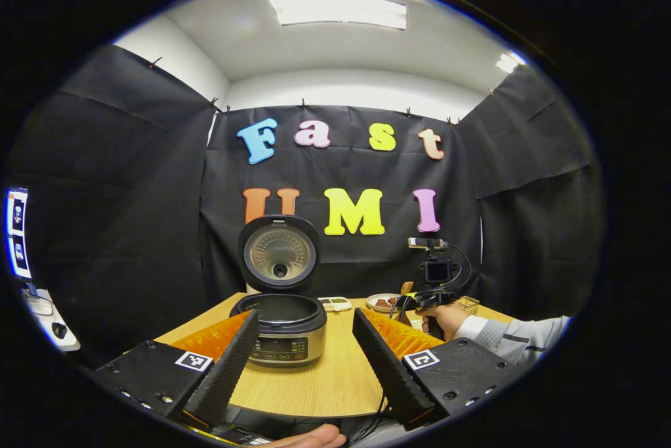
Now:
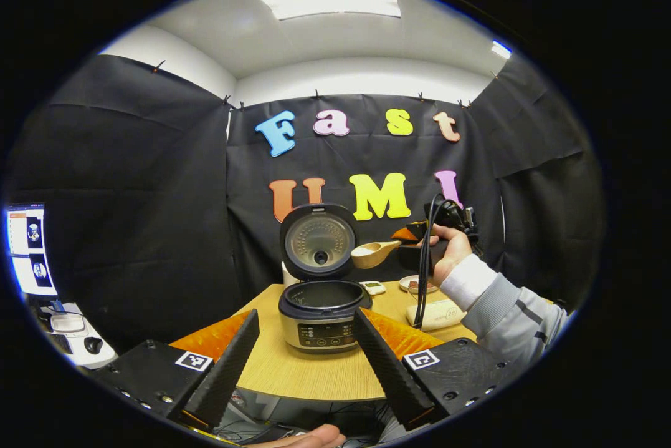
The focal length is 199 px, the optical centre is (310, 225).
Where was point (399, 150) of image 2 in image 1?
[379, 166]
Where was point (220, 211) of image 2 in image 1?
[192, 214]
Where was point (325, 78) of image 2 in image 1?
[315, 88]
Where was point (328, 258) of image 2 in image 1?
[288, 271]
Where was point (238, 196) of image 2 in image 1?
[212, 201]
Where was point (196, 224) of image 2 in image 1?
[167, 226]
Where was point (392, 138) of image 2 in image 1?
[373, 153]
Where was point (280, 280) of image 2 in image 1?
[244, 289]
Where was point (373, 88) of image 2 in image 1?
[361, 101]
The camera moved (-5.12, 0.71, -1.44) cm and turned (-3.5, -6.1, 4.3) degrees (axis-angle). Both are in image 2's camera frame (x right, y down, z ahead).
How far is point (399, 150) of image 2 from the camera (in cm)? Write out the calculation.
In image 1: (379, 166)
Lens distortion: too large to triangulate
Depth by eye: about 116.6 cm
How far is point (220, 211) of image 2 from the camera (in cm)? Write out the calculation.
In image 1: (192, 214)
Lens distortion: too large to triangulate
Depth by eye: about 112.0 cm
